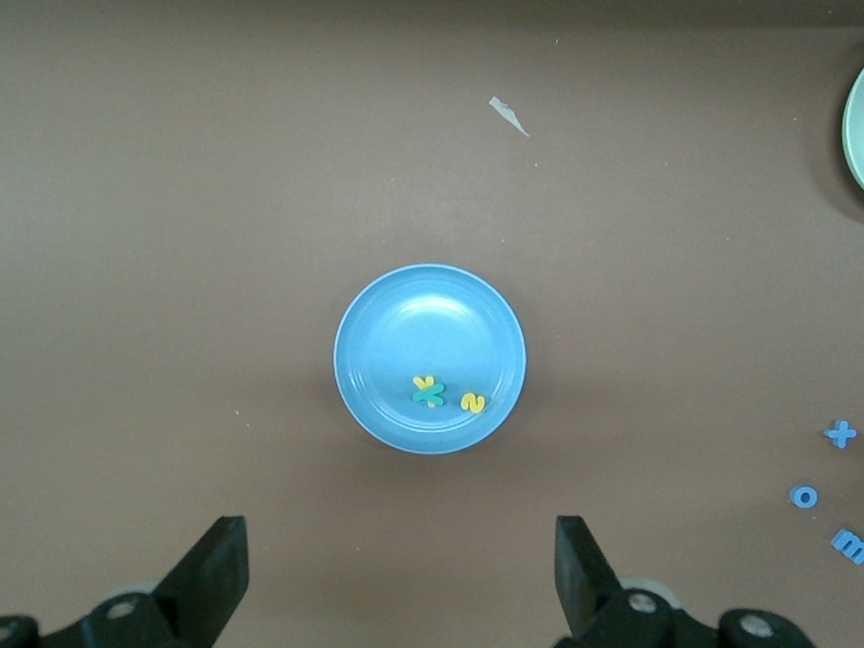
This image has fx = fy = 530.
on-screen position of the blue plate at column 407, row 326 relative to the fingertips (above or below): above
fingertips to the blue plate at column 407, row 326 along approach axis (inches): 15.5
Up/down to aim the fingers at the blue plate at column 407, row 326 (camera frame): up
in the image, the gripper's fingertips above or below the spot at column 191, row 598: above
